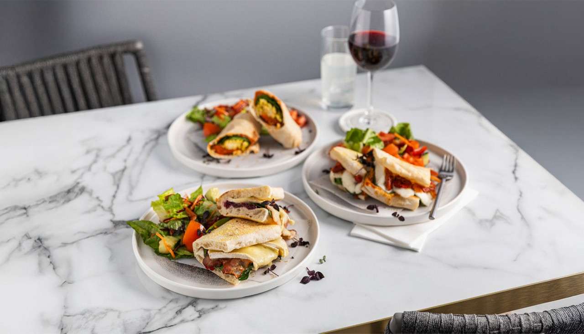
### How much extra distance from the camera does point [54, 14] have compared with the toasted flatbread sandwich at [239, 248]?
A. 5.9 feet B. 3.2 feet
B

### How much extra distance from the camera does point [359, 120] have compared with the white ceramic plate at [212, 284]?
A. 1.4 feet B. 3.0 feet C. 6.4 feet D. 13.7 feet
A

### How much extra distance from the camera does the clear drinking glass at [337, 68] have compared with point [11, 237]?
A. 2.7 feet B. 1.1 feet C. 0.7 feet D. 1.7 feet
B

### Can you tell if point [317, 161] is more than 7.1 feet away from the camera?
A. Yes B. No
B

